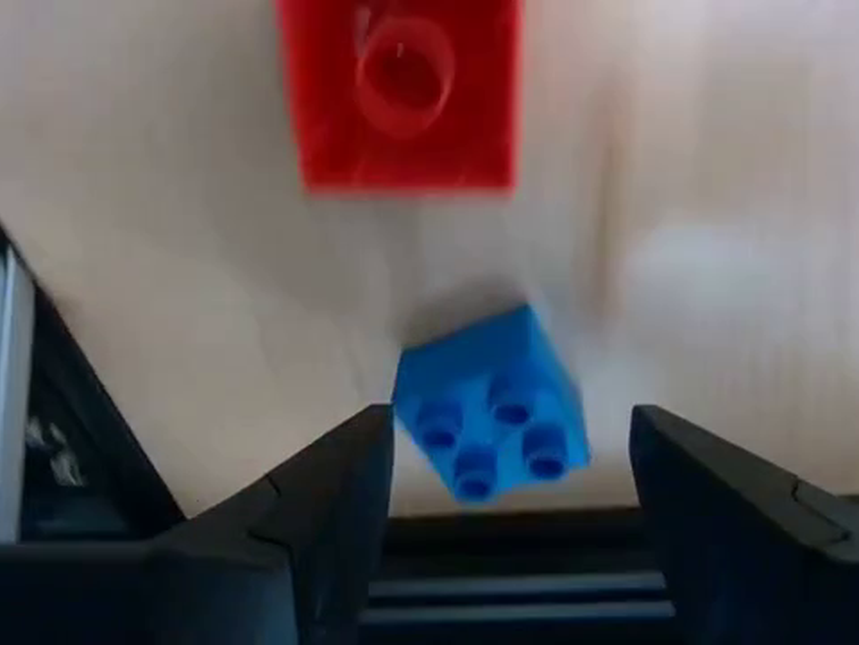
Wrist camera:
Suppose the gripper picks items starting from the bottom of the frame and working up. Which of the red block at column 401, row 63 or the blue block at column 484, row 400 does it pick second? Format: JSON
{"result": "the red block"}

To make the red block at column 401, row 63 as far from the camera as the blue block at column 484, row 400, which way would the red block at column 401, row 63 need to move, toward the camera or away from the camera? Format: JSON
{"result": "away from the camera"}

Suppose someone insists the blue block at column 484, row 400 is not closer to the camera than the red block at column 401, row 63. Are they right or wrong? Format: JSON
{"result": "right"}

